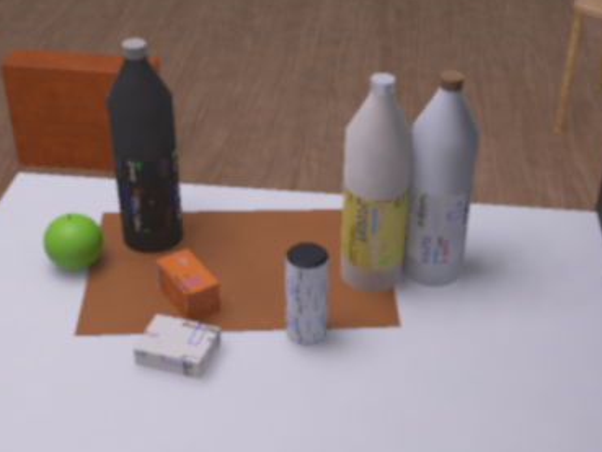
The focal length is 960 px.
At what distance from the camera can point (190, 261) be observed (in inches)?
51.96

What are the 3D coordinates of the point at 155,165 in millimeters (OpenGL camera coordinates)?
(-198, 83, -1334)

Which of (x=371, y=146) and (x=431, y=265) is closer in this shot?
(x=371, y=146)

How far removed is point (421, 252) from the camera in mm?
1331

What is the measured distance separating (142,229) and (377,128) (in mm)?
392

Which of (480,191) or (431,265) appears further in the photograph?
(480,191)

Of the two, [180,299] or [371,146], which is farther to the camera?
[180,299]

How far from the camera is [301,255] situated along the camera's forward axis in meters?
1.194

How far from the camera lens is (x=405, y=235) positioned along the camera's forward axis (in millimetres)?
1353

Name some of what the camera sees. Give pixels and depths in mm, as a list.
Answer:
- box (177, 346): 1215 mm
- bottle (441, 186): 1260 mm
- can (305, 292): 1202 mm

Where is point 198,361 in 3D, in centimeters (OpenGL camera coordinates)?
(-12.5, -16.6, -119.4)

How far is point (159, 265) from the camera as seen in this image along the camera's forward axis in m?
1.320

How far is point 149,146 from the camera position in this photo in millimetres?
1313

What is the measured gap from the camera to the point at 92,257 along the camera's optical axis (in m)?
1.362

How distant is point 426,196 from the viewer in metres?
1.277

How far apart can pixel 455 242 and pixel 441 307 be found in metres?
0.093

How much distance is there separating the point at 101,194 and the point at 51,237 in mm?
210

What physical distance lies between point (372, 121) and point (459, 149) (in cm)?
12.0
